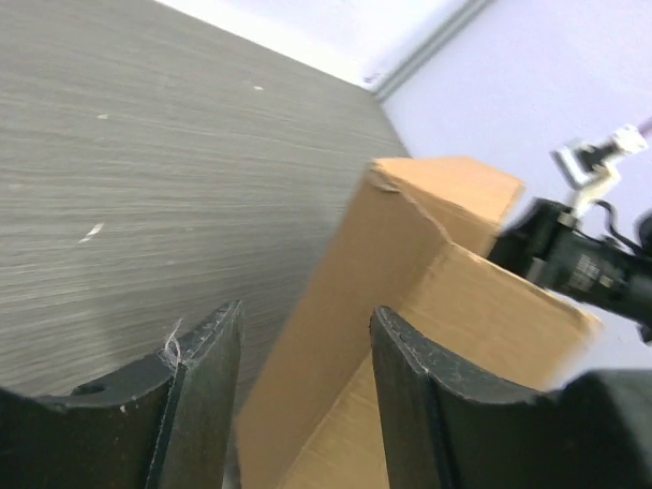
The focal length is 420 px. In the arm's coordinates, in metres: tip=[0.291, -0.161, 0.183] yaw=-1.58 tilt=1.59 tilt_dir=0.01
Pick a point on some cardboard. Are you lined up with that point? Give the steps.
Cardboard: pixel (421, 220)
Where the gripper would land if it went straight down: (117, 432)
Error right in the image ≈ 0.030 m
Error up in the image ≈ 0.036 m
Image right, in the arm's axes = (cos(yaw), sin(yaw)) = (cos(-1.58), sin(-1.58)) = (-0.009, -1.000)
Image up, in the arm's axes = (-sin(yaw), cos(yaw)) = (1.000, -0.009)
Move = error right × image right + error up × image up = 0.030 × (-0.009, -1.000) + 0.036 × (1.000, -0.009) = (0.036, -0.030) m
New position = tip + move = (0.291, -0.161) + (0.036, -0.030) = (0.327, -0.191) m
Distance to move = √(0.036² + (-0.030)²) = 0.047 m
Lined up (within 0.02 m)? 0.047 ≥ 0.02, so no
